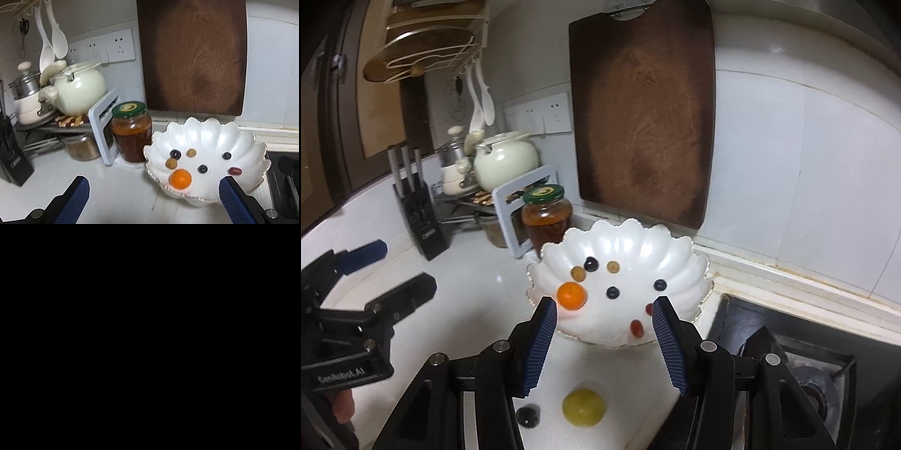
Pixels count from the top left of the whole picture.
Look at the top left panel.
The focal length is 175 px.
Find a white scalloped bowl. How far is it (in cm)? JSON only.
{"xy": [215, 132], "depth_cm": 46.9}
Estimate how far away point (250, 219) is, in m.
0.07
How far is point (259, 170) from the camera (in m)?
0.32
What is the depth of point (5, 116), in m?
0.34
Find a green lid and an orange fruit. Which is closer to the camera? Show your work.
Green lid: pixel (130, 110), depth ≈ 40.0 cm
Orange fruit: pixel (181, 179), depth ≈ 33.8 cm
Depths: 33.8 < 40.0
Answer: orange fruit
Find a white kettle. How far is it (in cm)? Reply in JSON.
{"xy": [78, 89], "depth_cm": 39.5}
